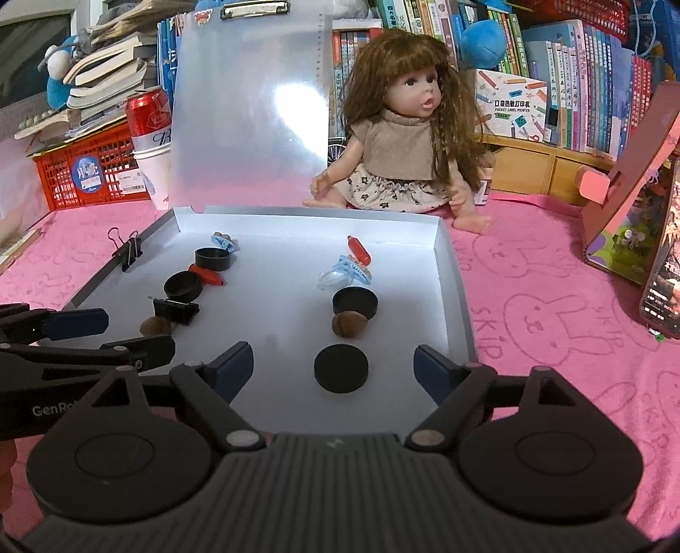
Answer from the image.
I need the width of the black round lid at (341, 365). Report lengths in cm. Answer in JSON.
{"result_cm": 3.3}
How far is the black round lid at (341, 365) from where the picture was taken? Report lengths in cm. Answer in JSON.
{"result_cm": 19.0}
